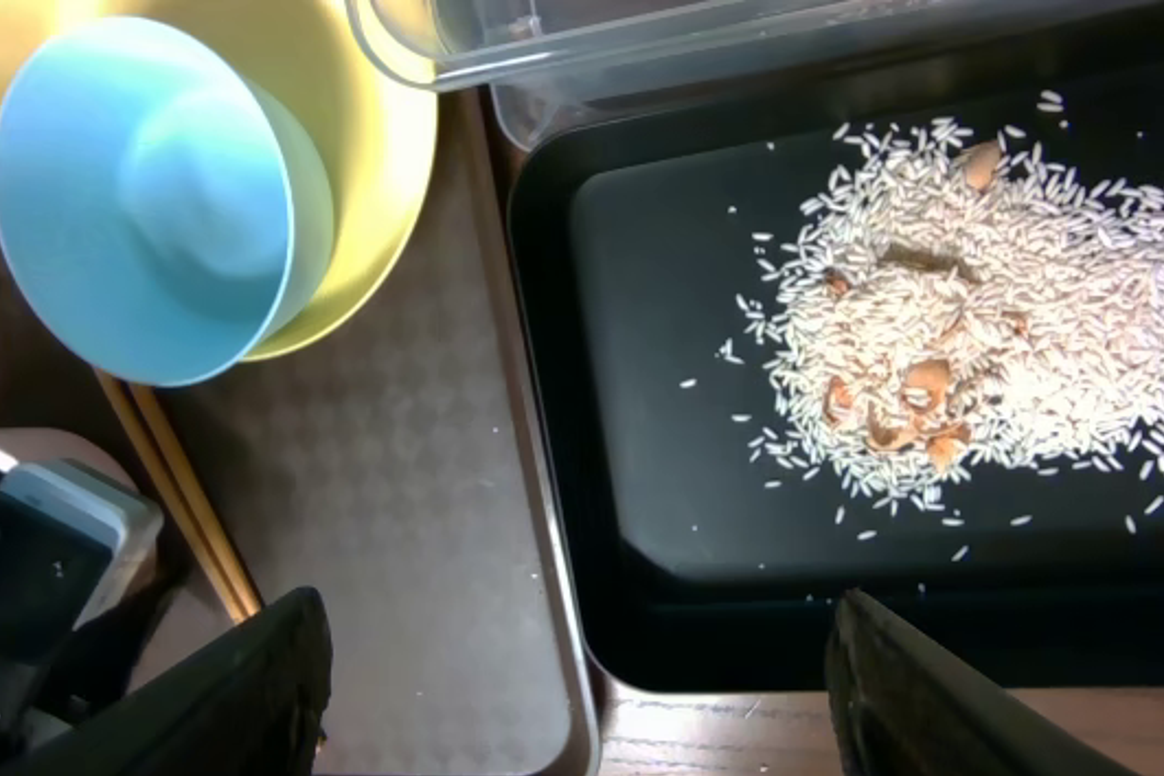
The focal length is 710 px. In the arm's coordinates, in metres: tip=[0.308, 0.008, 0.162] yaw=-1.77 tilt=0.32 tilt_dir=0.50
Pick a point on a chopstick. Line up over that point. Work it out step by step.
Chopstick: pixel (154, 439)
Spot straight below the gripper: (670, 400)
Offset right in the picture ~ -0.229 m
Offset up in the picture ~ -0.028 m
Picture right, in the arm's axes = (cos(yaw), sin(yaw)) = (cos(-1.77), sin(-1.77)) = (-0.198, -0.980)
Picture up, in the arm's axes = (-sin(yaw), cos(yaw)) = (0.980, -0.198)
Move = offset right * picture right + offset up * picture up = -0.229 * (-0.198, -0.980) + (-0.028) * (0.980, -0.198) = (0.018, 0.230) m
Goal = tip + move = (0.308, 0.008) + (0.018, 0.230) = (0.326, 0.238) m
Distance to move = sqrt(0.018**2 + 0.230**2) = 0.231 m
Lined up before moving (within 0.02 m)? 0.231 >= 0.02, so no
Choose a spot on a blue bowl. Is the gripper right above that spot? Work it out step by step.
Blue bowl: pixel (165, 200)
Spot straight below the gripper: (670, 400)
Offset right in the picture ~ -0.204 m
Offset up in the picture ~ 0.075 m
Picture right, in the arm's axes = (cos(yaw), sin(yaw)) = (cos(-1.77), sin(-1.77)) = (-0.198, -0.980)
Picture up, in the arm's axes = (-sin(yaw), cos(yaw)) = (0.980, -0.198)
Move = offset right * picture right + offset up * picture up = -0.204 * (-0.198, -0.980) + 0.075 * (0.980, -0.198) = (0.114, 0.185) m
Goal = tip + move = (0.308, 0.008) + (0.114, 0.185) = (0.422, 0.193) m
Distance to move = sqrt(0.114**2 + 0.185**2) = 0.217 m
Lined up (within 0.02 m)? 0.217 >= 0.02, so no
